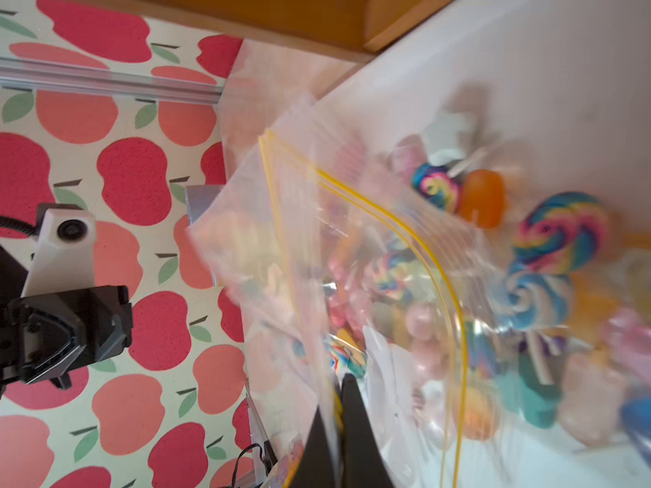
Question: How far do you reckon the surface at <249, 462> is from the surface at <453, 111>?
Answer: 103 cm

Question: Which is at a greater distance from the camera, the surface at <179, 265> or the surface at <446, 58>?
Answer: The surface at <179, 265>

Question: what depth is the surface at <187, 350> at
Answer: 73 cm

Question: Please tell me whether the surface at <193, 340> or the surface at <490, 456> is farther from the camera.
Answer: The surface at <193, 340>

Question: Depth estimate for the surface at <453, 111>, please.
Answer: 12 cm

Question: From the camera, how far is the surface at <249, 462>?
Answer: 85 cm

